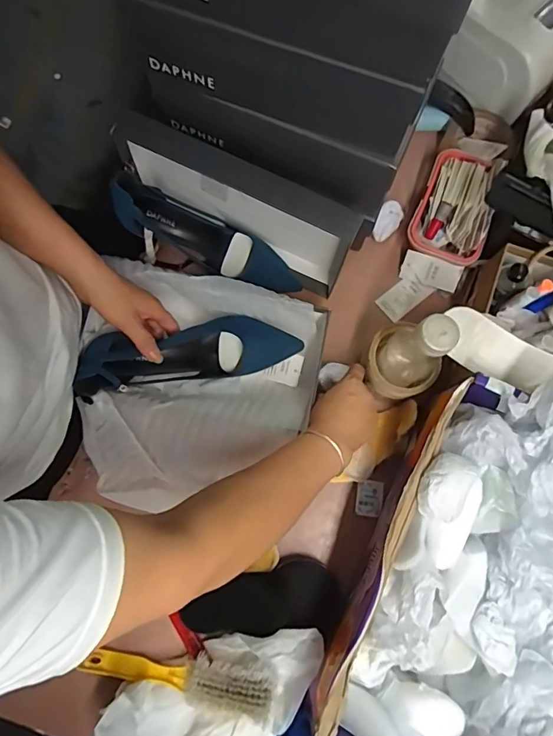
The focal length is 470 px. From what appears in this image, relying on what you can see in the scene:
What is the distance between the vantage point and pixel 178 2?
41.3cm

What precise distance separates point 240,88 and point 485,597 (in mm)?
586

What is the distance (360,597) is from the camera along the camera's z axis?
1.669ft

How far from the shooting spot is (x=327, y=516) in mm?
609

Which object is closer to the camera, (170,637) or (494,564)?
(494,564)

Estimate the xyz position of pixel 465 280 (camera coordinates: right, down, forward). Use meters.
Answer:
(0.260, -0.121, 0.646)

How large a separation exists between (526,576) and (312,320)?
13.77 inches

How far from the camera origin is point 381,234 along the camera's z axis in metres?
0.659

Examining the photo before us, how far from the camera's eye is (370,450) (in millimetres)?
585

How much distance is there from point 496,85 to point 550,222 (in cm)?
25.4

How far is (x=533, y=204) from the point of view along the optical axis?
555 mm

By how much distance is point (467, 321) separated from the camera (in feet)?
1.680

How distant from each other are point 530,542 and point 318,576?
0.233m

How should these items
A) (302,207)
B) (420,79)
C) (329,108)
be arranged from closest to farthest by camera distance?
(420,79), (329,108), (302,207)

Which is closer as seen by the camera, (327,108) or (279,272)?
(327,108)

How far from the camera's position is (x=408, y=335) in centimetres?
56.2

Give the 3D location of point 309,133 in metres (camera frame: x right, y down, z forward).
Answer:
(0.035, -0.254, 0.507)

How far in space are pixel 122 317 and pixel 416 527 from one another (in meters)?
0.381

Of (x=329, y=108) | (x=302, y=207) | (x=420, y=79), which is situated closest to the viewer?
(x=420, y=79)

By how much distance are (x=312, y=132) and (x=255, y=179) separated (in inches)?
3.04

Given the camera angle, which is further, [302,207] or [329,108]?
[302,207]

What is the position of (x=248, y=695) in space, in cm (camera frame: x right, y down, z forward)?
(-3.0, 35.3, 50.4)

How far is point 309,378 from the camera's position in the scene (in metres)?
0.617
